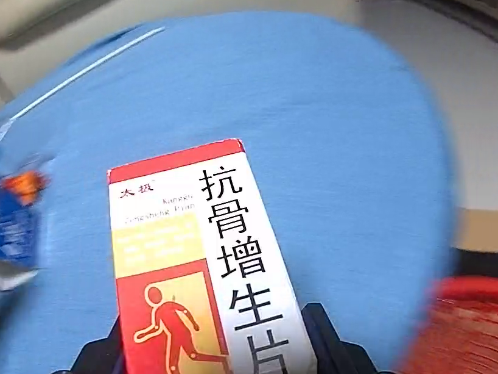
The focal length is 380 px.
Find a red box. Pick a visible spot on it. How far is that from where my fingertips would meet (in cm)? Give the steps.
Where the fingertips would meet: at (221, 313), depth ≈ 12.9 cm
Red box: at (206, 274), depth ≈ 9.2 cm
Ahead = object depth − fingertip depth = 9.2 − 12.9 = -3.7 cm
Right of the fingertips ≈ -0.4 cm
Down from the fingertips ≈ -2.1 cm
Straight-line distance = √(ahead² + right² + down²) = √((-3.7)² + (-0.4)² + (-2.1)²) = 4.3 cm
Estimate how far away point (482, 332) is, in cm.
23.9
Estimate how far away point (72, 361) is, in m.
0.232
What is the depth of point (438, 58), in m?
1.457
